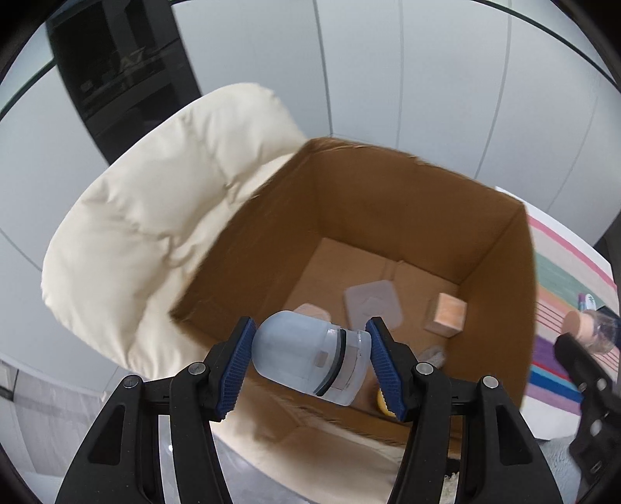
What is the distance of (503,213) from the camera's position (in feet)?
0.728

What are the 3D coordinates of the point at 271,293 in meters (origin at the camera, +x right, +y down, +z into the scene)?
(-0.058, 0.049, 0.362)

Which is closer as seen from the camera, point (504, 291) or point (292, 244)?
point (504, 291)

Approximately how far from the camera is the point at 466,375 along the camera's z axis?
0.722 ft

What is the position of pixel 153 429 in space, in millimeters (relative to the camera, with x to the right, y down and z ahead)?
(-52, 56, 51)

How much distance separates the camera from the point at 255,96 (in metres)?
0.339

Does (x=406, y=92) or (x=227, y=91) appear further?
(x=406, y=92)

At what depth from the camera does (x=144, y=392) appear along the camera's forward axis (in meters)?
0.059

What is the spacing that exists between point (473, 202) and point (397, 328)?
22.0 centimetres

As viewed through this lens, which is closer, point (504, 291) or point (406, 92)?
point (504, 291)

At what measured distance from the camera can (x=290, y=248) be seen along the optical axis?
0.364 m

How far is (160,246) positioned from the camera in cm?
29.7

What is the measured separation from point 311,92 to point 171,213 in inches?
43.01

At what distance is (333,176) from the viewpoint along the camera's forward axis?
1.069ft

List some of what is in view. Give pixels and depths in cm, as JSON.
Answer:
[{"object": "frosted white bottle", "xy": [307, 359], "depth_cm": 10.0}, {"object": "cardboard box", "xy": [388, 186], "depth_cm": 29.5}]

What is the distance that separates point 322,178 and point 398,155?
0.122m

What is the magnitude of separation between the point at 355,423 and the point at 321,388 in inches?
3.33

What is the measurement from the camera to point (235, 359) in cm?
8.4
